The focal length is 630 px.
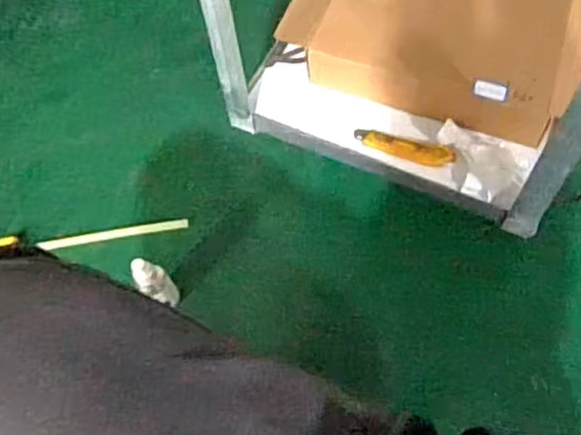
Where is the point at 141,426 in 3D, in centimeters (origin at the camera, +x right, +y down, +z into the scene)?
(-9.9, 14.4, 49.0)

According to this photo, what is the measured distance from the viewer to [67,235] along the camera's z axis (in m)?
1.077

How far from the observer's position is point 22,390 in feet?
1.584

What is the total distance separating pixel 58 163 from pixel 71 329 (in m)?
0.666

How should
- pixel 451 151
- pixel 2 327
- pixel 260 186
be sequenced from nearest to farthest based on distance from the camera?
pixel 2 327 < pixel 451 151 < pixel 260 186

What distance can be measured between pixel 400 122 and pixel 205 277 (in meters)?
0.395

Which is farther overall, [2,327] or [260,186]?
[260,186]

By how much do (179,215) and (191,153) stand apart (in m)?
0.101

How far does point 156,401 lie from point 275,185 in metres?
0.575

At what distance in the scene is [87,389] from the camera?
490mm

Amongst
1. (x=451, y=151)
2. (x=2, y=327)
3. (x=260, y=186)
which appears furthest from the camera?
(x=260, y=186)

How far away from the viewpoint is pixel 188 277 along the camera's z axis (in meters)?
1.053

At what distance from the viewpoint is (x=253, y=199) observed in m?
1.043

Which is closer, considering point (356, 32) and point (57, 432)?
point (57, 432)

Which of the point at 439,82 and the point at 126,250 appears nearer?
the point at 439,82

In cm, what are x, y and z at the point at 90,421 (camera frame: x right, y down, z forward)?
(-13.3, 13.8, 48.9)

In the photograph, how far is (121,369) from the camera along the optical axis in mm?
495

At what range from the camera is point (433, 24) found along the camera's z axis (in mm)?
895

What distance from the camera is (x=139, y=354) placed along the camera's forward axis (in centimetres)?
49.8

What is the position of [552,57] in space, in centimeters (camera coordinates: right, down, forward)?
(37.8, -23.1, 84.5)

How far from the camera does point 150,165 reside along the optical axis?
1.077 m

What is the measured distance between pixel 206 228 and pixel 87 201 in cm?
19.2

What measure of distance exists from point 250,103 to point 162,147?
0.682 feet
